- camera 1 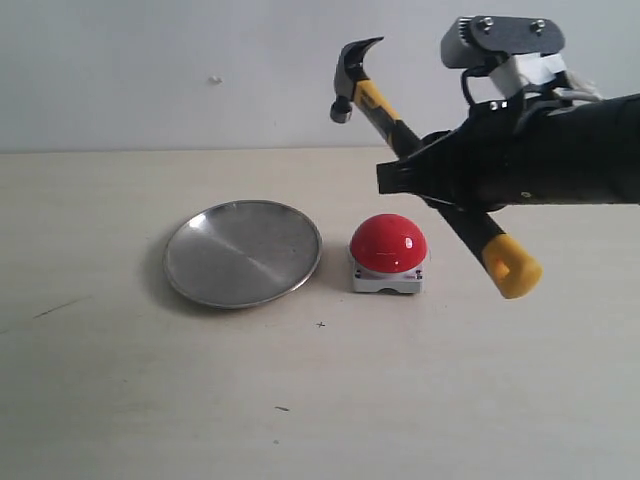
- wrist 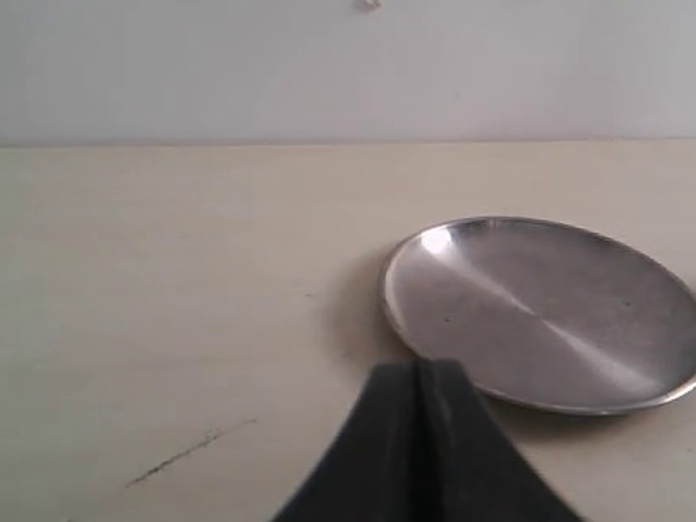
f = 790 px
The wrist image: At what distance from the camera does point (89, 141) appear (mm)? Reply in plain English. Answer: The camera is 680 mm from point (89, 141).
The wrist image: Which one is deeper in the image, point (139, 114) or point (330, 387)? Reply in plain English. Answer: Point (139, 114) is further.
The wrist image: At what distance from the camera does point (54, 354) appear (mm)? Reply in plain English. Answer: 447 mm or so.
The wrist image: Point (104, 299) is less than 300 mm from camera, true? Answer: no
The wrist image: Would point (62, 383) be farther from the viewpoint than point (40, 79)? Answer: no
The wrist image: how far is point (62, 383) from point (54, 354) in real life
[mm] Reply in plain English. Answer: Roughly 25 mm in a straight line.
